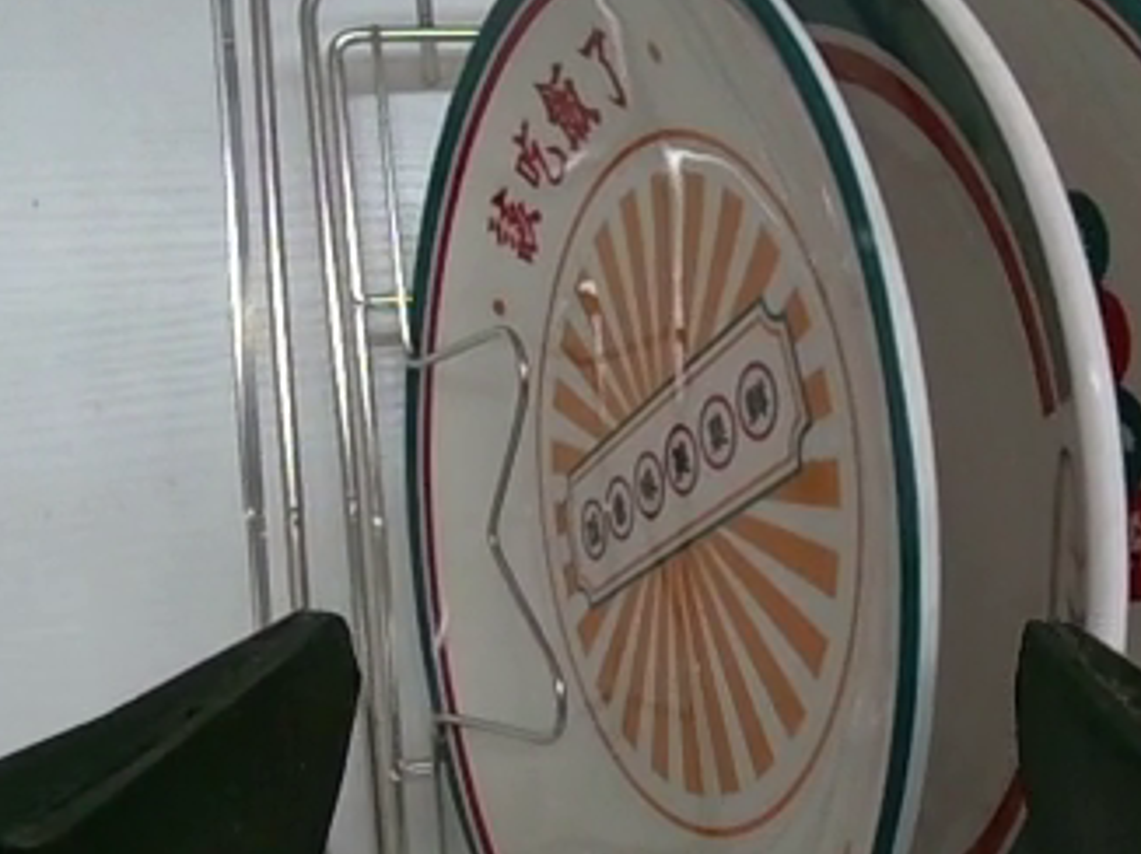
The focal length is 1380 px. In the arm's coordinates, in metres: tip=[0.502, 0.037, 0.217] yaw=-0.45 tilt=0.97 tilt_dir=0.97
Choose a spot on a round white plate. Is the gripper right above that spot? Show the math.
Round white plate: at (656, 218)
Spot straight below the gripper: (573, 626)
Offset right in the image ≈ 0.010 m
Offset up in the image ≈ 0.071 m
Image right, in the arm's axes = (cos(yaw), sin(yaw)) = (cos(-0.45), sin(-0.45)) = (0.900, -0.435)
Image up, in the arm's axes = (-sin(yaw), cos(yaw)) = (0.435, 0.900)
Move = offset right * image right + offset up * image up = 0.010 * (0.900, -0.435) + 0.071 * (0.435, 0.900) = (0.040, 0.060) m
New position = tip + move = (0.502, 0.037) + (0.040, 0.060) = (0.542, 0.097) m
Length of the move = sqrt(0.040^2 + 0.060^2) = 0.072 m
Lined up (within 0.02 m)? 0.072 >= 0.02, so no
